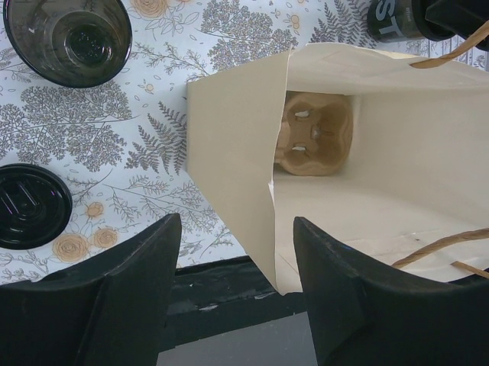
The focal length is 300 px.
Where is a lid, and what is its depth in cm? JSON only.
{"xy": [36, 203], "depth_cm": 32.1}
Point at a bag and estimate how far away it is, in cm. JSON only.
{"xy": [408, 190], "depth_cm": 32.1}
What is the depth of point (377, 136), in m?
0.360
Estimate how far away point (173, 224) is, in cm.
13.4
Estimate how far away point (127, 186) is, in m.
0.368
